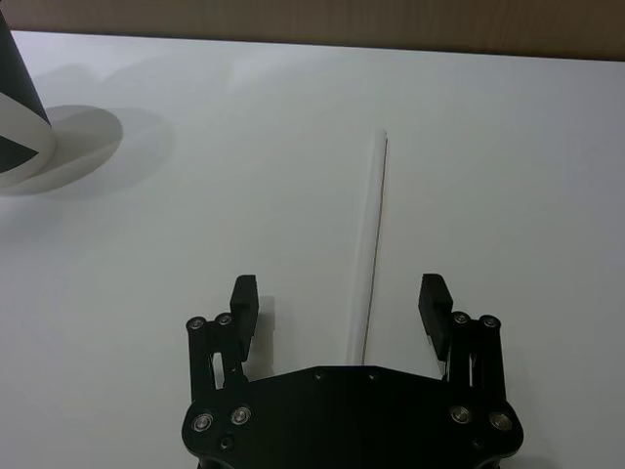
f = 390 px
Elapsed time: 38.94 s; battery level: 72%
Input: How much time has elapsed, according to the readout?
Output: The elapsed time is 38.94 s.
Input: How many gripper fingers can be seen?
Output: There are two gripper fingers in view.
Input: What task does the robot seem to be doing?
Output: The gripper seems to be getting ready to pick up a thin white stick-like object from the table.
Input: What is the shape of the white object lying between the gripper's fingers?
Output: Long, thin and straight
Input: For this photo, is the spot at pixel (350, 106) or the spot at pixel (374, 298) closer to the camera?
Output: spot at pixel (374, 298)
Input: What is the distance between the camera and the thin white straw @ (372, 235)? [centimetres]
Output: 22.0
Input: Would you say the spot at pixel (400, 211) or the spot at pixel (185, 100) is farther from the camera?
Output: spot at pixel (185, 100)
